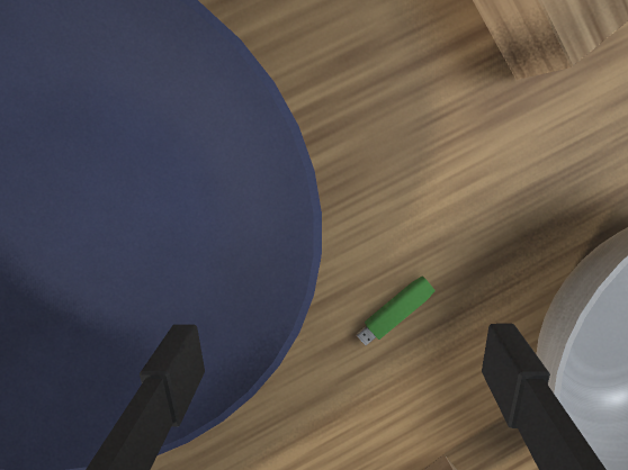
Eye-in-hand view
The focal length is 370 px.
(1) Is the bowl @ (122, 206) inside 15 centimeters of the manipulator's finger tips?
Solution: yes
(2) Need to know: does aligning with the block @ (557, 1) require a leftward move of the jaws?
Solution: no
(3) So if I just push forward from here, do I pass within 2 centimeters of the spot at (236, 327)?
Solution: no
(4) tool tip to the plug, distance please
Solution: My estimate: 8.6 centimeters.
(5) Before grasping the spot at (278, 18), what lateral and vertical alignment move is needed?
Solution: Move 2.5 centimeters left and 8.7 centimeters up.
